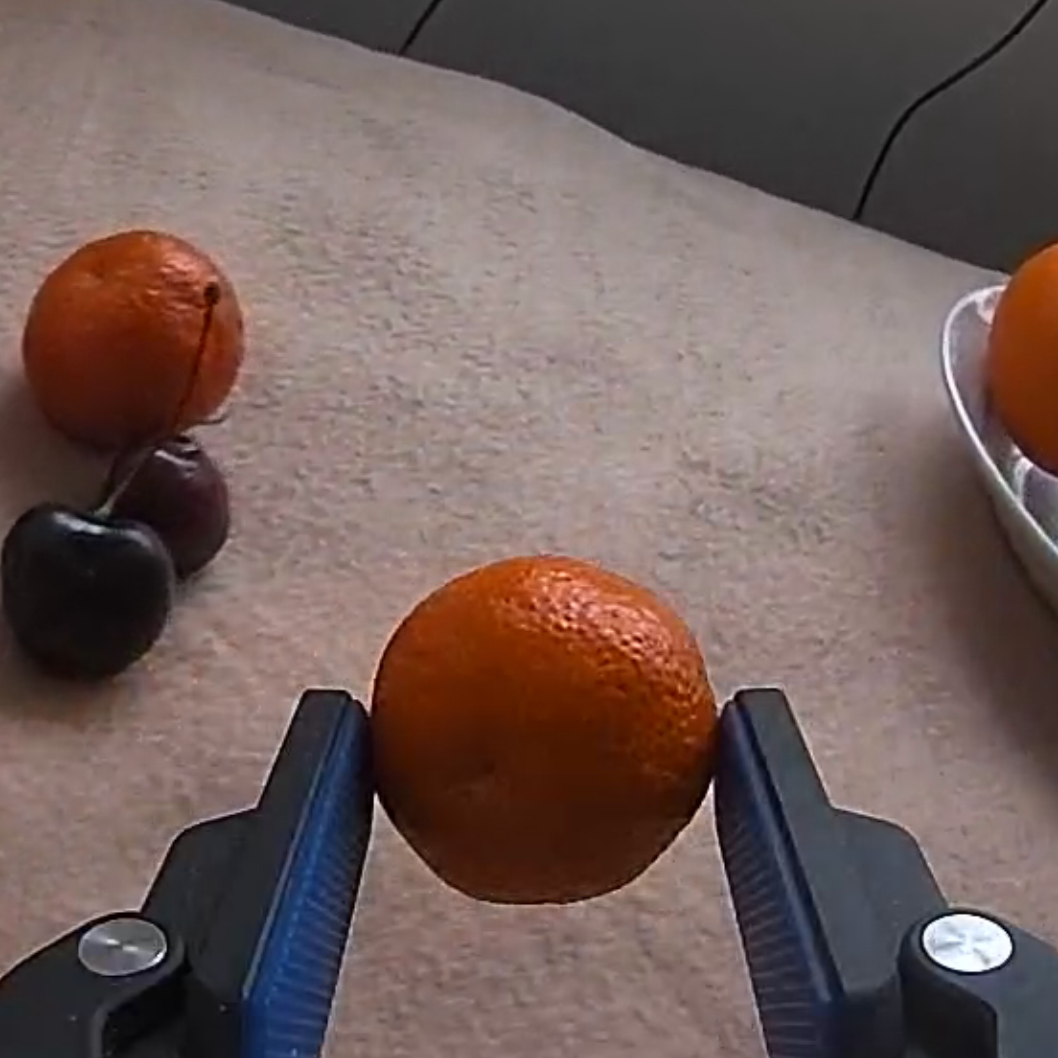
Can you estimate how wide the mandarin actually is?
3.3 centimetres

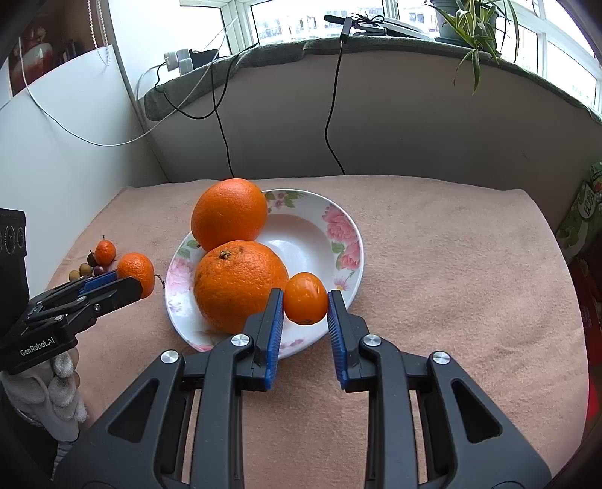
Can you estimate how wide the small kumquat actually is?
2.2 centimetres

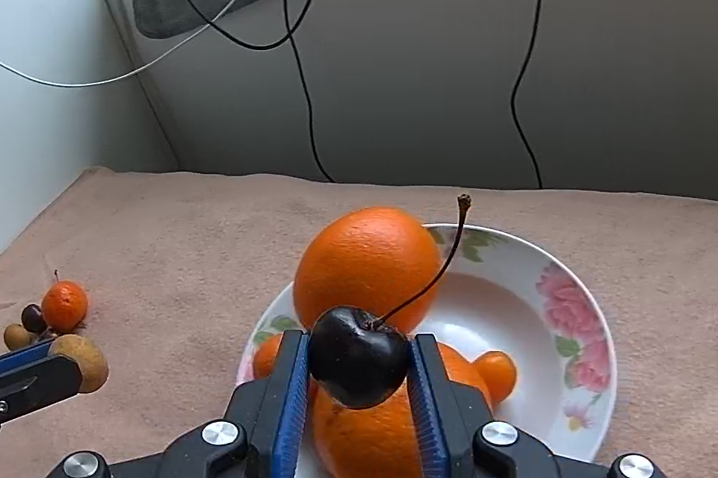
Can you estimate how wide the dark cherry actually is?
2.7 centimetres

